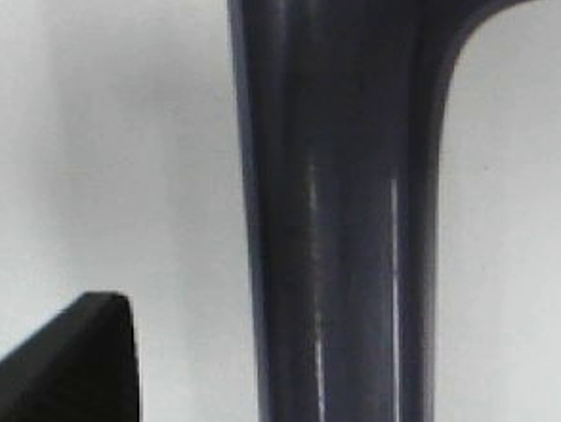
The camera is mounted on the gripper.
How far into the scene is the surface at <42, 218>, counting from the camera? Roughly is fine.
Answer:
Its depth is about 18 cm.
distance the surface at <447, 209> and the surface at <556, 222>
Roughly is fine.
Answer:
It comes to 2 cm.
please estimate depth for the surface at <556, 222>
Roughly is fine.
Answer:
Around 18 cm.
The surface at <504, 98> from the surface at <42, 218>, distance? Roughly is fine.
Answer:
They're about 9 cm apart.
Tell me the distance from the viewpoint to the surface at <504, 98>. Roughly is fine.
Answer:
I'd say 17 cm.
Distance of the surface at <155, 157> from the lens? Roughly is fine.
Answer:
The camera is 17 cm from the surface at <155, 157>.
